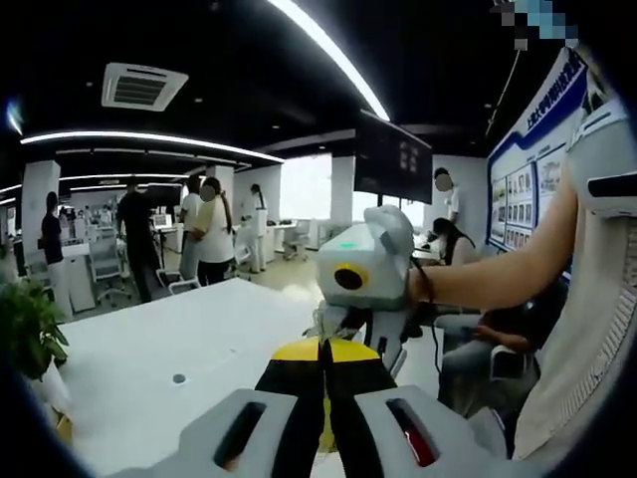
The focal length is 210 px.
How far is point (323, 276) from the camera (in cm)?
17.3
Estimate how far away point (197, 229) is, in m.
1.685
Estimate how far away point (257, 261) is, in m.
3.706
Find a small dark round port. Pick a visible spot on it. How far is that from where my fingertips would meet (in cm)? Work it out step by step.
Where the fingertips would meet: pixel (318, 320), depth ≈ 12.4 cm
Small dark round port: pixel (345, 278), depth ≈ 16.2 cm
Ahead = object depth - fingertip depth = 16.2 - 12.4 = 3.8 cm
Right of the fingertips ≈ 2.1 cm
Down from the fingertips ≈ -2.0 cm
Distance = sqrt(ahead^2 + right^2 + down^2) = sqrt(3.8^2 + 2.1^2 + (-2.0)^2) = 4.8 cm
